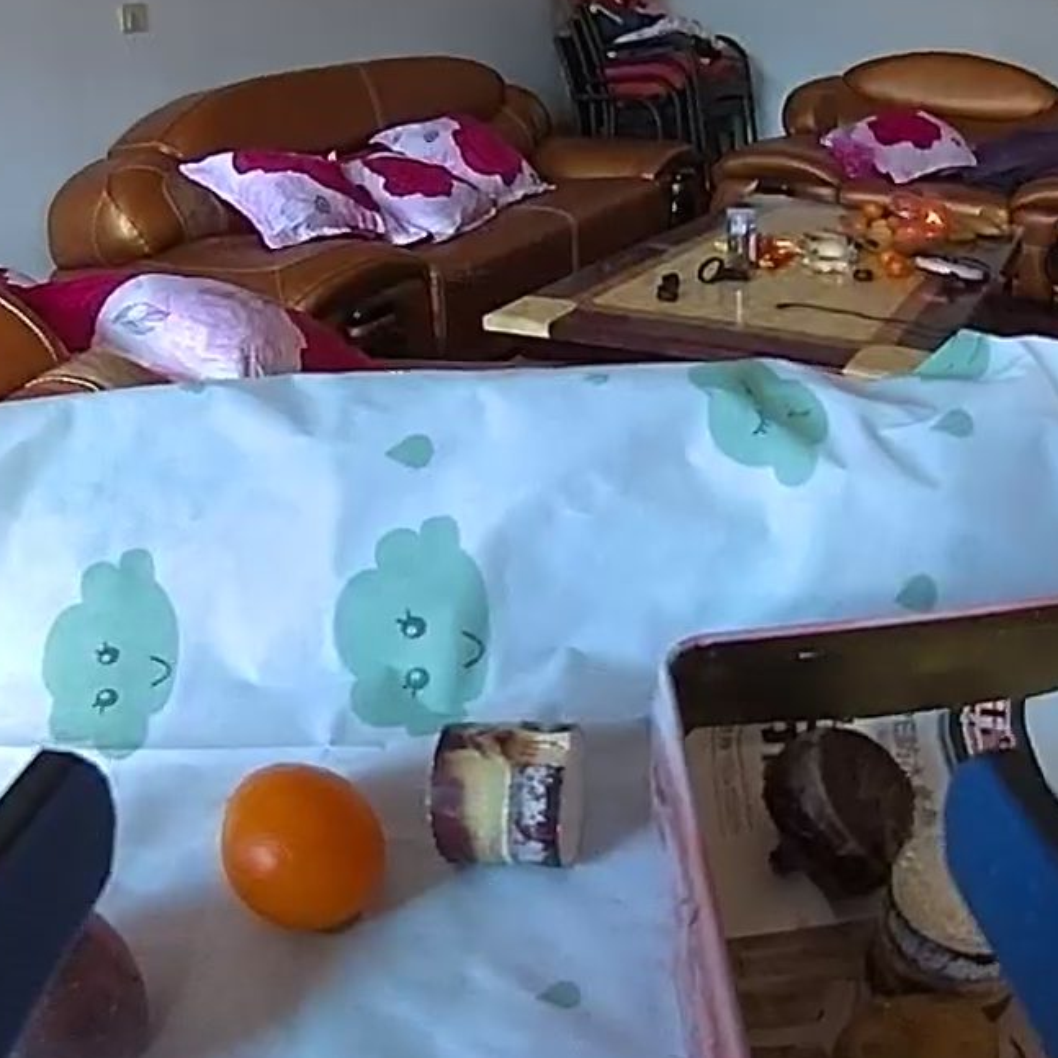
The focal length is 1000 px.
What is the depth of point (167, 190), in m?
2.34
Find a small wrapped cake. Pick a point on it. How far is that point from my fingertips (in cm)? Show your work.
Where the fingertips would meet: at (524, 733), depth ≈ 13.1 cm
Small wrapped cake: at (511, 795), depth ≈ 20.6 cm
Ahead = object depth − fingertip depth = 20.6 − 13.1 = 7.5 cm
Right of the fingertips ≈ -0.3 cm
Down from the fingertips ≈ 3.4 cm
Distance = √(ahead² + right² + down²) = √(7.5² + (-0.3)² + 3.4²) = 8.2 cm
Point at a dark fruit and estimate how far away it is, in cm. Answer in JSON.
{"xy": [90, 1008], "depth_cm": 15.0}
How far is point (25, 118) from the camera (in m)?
2.29
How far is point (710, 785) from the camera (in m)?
0.22
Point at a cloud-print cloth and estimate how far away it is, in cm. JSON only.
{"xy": [393, 533], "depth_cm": 28.9}
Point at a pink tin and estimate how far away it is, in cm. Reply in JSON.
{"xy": [703, 991], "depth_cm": 14.3}
